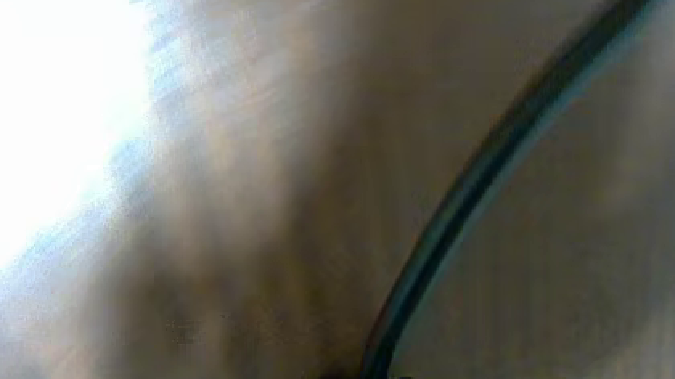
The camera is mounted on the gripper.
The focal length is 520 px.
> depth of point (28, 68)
Point (28, 68) sits about 6.8 cm away.
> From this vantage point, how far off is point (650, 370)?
It's 11.7 cm away.
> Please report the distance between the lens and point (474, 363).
The depth is 10.3 cm.
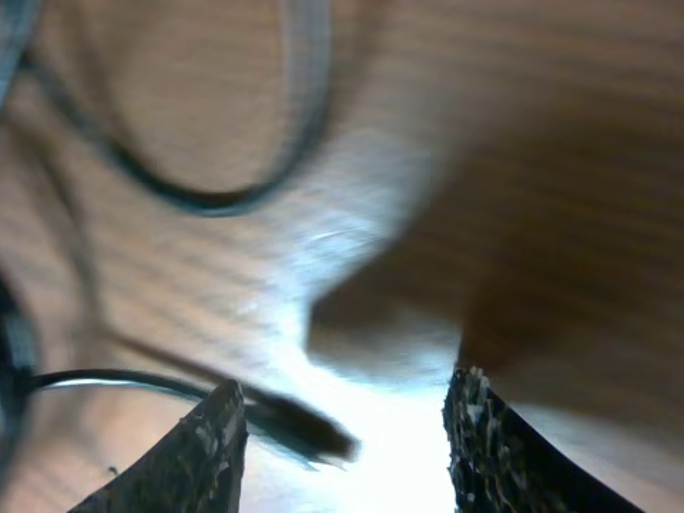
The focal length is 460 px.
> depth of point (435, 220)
Point (435, 220) sits about 9.4 cm away.
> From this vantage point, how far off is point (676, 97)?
It's 7.6 cm away.
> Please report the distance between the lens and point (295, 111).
The depth is 9.9 cm.
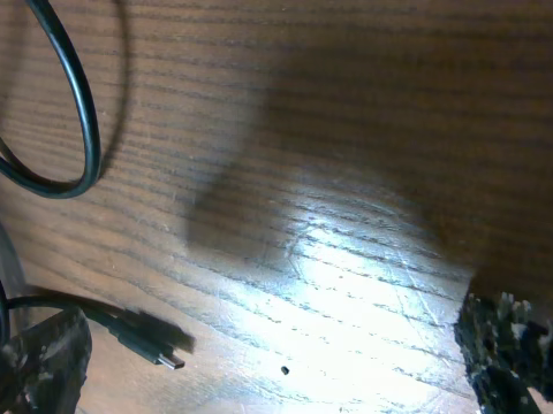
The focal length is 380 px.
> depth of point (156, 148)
Point (156, 148) sits about 11.5 cm away.
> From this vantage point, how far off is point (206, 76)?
It's 10.2 cm away.
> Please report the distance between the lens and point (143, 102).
The depth is 11.1 cm.
